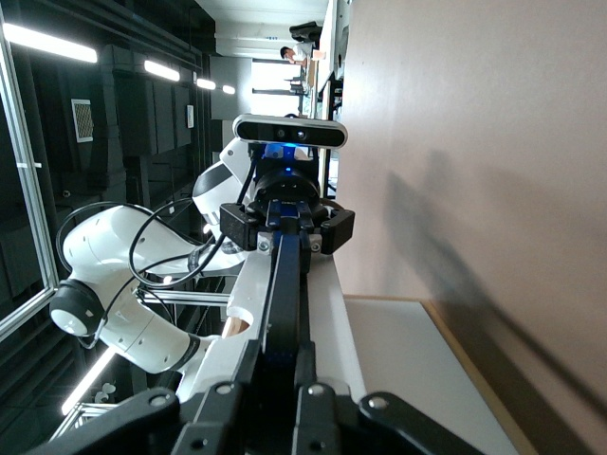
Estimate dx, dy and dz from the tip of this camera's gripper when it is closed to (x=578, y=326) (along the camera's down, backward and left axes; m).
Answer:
(-0.008, -0.027, -0.154)

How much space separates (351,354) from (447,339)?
0.18 meters

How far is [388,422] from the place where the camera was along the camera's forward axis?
0.10 meters

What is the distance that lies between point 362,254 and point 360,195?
0.493 feet

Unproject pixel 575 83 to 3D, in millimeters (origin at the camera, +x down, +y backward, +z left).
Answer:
(-81, -203, -150)

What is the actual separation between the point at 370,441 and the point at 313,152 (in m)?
0.29

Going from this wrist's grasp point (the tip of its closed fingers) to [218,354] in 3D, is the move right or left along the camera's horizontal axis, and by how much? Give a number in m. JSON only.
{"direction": "left", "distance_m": 0.031}

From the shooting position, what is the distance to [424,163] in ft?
1.45

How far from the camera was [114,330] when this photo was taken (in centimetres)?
66.0

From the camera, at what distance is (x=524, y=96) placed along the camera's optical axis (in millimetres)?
249

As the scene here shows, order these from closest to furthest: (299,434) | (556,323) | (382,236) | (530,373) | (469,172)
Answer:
(299,434) → (556,323) → (530,373) → (469,172) → (382,236)

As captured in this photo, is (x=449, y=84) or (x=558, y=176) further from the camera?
(x=449, y=84)

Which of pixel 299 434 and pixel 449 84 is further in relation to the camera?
pixel 449 84

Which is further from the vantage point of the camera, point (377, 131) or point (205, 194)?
point (377, 131)

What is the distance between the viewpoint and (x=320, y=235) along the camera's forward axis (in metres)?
0.29

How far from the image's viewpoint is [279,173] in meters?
0.34

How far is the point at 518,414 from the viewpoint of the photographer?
0.24 m

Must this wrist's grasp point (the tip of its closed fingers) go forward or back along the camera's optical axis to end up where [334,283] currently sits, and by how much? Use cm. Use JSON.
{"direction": "forward", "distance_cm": 8.5}

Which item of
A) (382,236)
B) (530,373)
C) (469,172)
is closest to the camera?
(530,373)

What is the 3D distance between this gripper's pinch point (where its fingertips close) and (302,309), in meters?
0.05

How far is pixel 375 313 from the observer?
0.36 metres

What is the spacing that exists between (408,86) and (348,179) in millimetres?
576

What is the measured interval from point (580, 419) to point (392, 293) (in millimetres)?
367

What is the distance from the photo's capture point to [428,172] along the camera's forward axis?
0.42 metres

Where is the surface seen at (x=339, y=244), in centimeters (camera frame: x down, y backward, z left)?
(1.2, -30.2, -2.7)

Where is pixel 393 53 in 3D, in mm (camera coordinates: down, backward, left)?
(-298, -618, -148)

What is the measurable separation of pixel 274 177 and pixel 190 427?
10.41 inches
